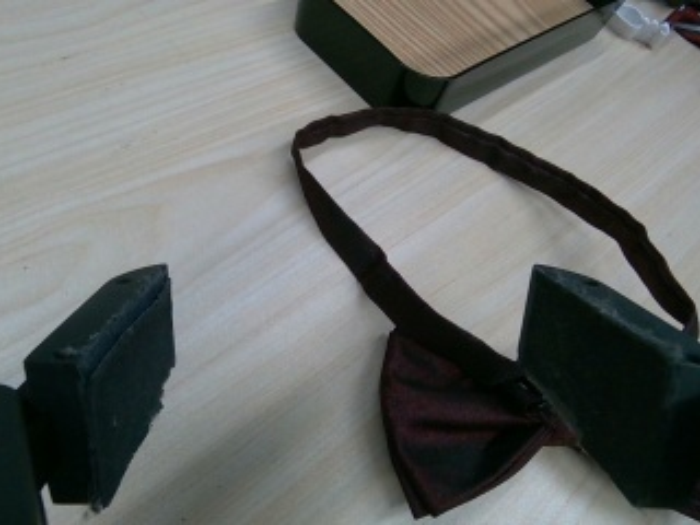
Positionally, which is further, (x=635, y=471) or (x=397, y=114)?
(x=397, y=114)

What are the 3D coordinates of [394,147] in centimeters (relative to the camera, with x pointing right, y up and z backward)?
(2.0, 5.3, -22.4)

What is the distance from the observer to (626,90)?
0.30 metres

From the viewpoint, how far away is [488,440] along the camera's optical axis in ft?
0.50

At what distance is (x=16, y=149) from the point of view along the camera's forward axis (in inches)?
6.74

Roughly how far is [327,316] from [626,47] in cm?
29.0

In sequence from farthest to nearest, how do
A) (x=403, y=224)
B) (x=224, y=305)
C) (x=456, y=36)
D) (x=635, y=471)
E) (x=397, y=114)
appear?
(x=456, y=36) > (x=397, y=114) > (x=403, y=224) > (x=224, y=305) > (x=635, y=471)

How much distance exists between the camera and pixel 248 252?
17.6 cm

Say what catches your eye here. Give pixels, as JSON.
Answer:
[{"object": "dark bow tie", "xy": [453, 421]}]

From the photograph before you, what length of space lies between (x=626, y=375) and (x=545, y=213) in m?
0.17

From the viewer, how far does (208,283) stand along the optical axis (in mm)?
166

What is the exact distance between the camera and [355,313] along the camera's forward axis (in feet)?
0.58

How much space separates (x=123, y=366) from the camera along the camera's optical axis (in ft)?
0.23

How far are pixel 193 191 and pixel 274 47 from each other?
0.331ft

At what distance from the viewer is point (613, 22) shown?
33.5 cm

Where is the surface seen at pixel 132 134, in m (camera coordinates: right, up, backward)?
(-0.090, 0.053, -0.189)

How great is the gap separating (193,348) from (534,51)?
23.4 cm

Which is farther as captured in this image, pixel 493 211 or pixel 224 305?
pixel 493 211
